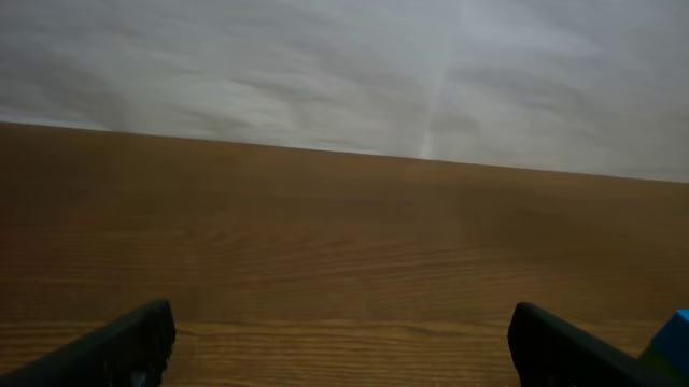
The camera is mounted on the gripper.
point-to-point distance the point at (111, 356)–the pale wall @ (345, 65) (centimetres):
57.4
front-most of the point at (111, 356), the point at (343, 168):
point at (111, 356)
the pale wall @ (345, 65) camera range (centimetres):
58.6
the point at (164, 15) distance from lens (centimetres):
52.5
